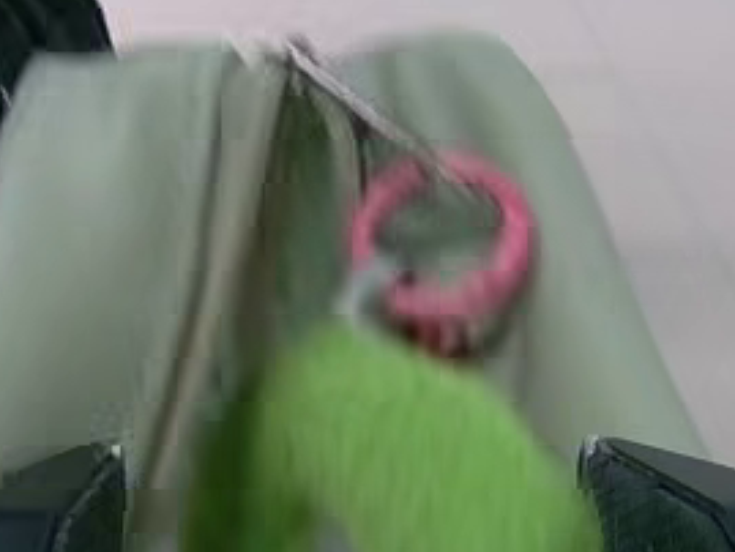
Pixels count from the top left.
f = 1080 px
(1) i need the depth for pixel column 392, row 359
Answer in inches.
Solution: 4.4 inches
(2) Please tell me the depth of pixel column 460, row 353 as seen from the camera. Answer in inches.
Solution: 4.9 inches
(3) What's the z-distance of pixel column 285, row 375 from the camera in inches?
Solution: 4.6 inches
